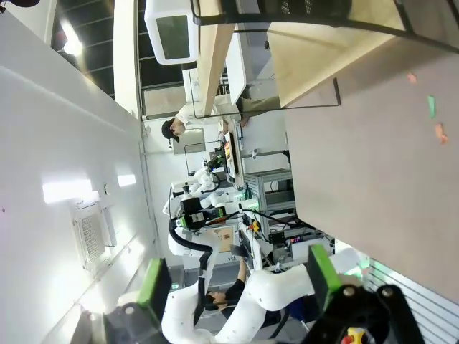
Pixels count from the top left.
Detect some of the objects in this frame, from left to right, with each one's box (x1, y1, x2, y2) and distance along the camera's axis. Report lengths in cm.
ceiling light: [42, 179, 93, 204], 206.6 cm
white air conditioner: [70, 200, 117, 274], 284.2 cm
ceiling light: [118, 174, 136, 187], 438.8 cm
white monitor: [144, 0, 199, 64], 31.9 cm
wooden board: [268, 0, 403, 106], 40.5 cm
orange object: [407, 72, 417, 85], 33.9 cm
green object: [428, 95, 436, 118], 30.8 cm
orange object: [435, 123, 448, 144], 30.5 cm

